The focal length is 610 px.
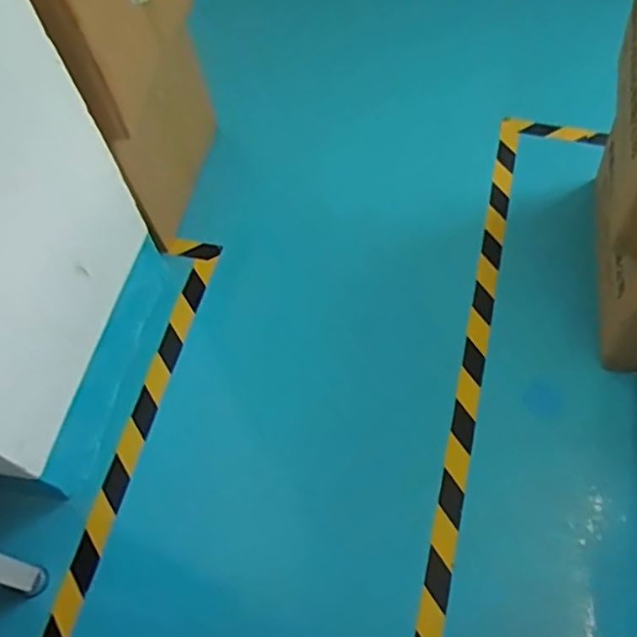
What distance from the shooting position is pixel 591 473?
3.549ft

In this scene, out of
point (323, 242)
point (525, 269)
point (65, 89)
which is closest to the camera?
point (65, 89)

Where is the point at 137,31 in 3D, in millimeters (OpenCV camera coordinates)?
(-289, -469, 1210)

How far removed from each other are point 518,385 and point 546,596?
16.27 inches

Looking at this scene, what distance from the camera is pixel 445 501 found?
1.071 meters

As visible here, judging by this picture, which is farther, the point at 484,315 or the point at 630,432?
the point at 484,315

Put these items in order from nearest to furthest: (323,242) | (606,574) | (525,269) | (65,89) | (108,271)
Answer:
1. (606,574)
2. (65,89)
3. (108,271)
4. (525,269)
5. (323,242)

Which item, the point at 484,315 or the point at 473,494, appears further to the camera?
the point at 484,315

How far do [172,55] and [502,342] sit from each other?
846 millimetres

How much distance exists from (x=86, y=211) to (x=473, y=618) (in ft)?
3.089

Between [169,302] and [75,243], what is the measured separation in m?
0.329

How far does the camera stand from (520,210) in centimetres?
141.7

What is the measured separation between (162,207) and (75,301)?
0.363m

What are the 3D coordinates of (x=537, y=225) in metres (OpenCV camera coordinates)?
(0.510, -0.203, 1.397)

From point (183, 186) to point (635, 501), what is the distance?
1163mm

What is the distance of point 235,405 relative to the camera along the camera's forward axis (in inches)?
49.31

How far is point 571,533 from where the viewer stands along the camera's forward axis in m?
1.014

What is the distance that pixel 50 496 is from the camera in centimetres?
112.8

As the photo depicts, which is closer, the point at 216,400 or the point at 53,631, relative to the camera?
the point at 53,631

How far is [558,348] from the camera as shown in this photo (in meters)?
1.228

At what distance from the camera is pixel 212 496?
1.177m

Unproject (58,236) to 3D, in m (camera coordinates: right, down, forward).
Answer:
(-0.400, -0.114, 1.098)

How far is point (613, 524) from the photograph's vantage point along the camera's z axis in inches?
39.78
